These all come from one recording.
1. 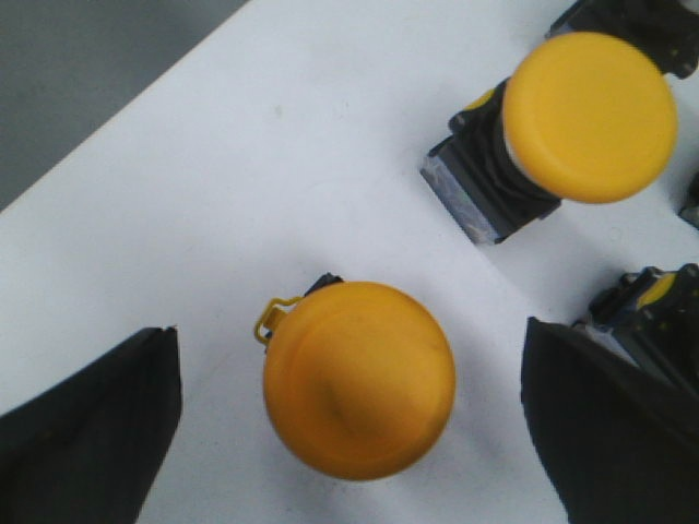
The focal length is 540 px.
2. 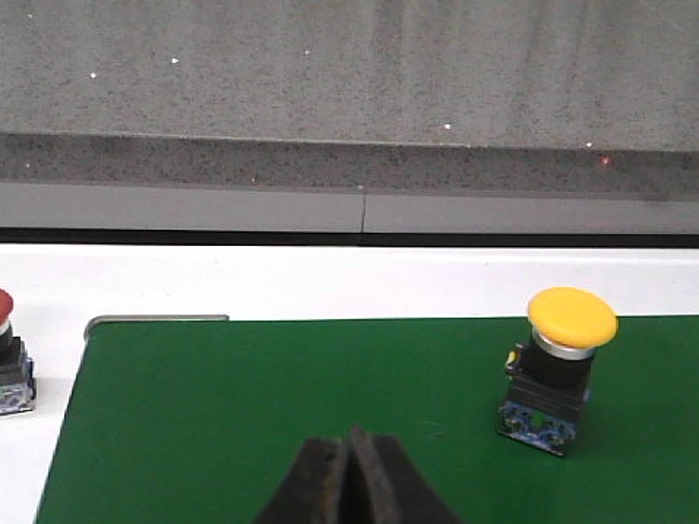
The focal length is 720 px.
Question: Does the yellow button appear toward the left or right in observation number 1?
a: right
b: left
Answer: a

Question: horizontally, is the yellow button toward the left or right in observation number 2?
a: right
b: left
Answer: a

